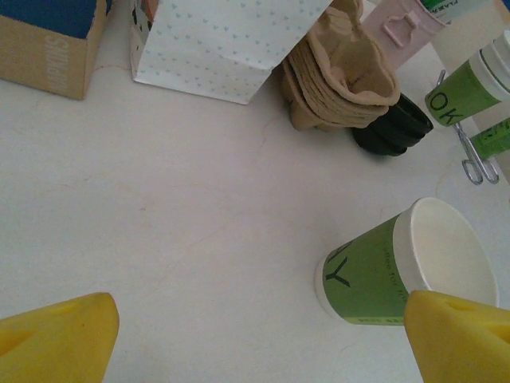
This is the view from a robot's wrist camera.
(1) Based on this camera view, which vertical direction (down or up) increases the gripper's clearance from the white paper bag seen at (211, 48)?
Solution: Down
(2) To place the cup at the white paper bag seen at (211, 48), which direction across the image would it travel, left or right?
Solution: Left
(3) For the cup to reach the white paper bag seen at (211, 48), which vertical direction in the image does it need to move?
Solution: Up
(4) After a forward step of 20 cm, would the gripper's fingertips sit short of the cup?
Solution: No
